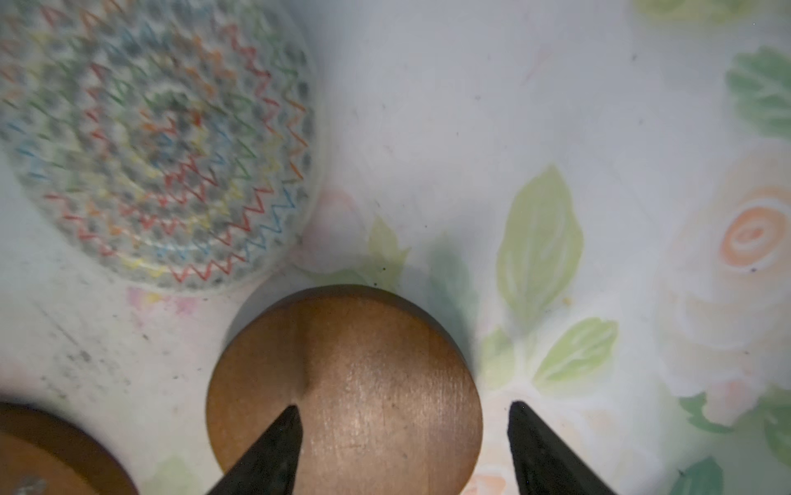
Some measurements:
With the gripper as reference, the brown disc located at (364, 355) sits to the left.
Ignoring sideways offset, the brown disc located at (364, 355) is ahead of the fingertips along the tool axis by 1.2 cm.
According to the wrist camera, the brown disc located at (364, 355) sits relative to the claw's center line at 1.3 cm up.
